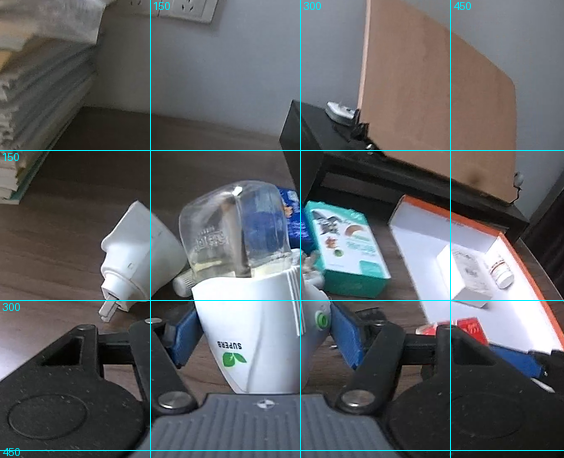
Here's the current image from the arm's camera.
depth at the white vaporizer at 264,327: 111 mm.
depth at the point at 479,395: 53 mm.
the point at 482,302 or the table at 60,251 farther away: The point at 482,302.
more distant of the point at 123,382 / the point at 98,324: The point at 98,324.
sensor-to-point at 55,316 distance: 171 mm.
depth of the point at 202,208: 119 mm.
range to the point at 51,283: 189 mm.
